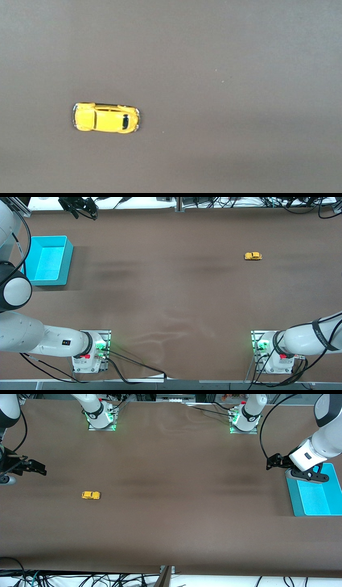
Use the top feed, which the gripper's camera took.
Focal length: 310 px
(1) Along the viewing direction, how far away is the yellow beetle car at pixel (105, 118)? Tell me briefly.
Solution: Around 506 millimetres.
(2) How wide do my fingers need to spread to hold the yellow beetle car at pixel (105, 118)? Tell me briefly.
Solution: Somewhere near 46 millimetres.
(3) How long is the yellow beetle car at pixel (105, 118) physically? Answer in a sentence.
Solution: It comes to about 112 millimetres.
